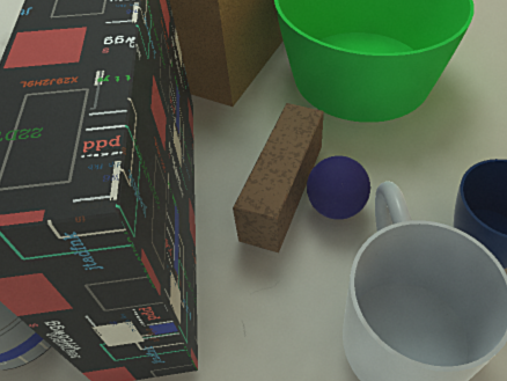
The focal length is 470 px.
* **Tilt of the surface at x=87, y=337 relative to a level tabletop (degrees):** 90°
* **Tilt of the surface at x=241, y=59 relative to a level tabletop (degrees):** 90°
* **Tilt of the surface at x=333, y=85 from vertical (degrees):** 12°
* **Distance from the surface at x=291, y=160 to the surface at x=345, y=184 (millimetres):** 37 millimetres
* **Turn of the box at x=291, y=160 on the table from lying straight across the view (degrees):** 68°
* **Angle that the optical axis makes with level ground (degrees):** 52°
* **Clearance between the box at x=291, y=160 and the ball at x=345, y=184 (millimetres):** 4 millimetres
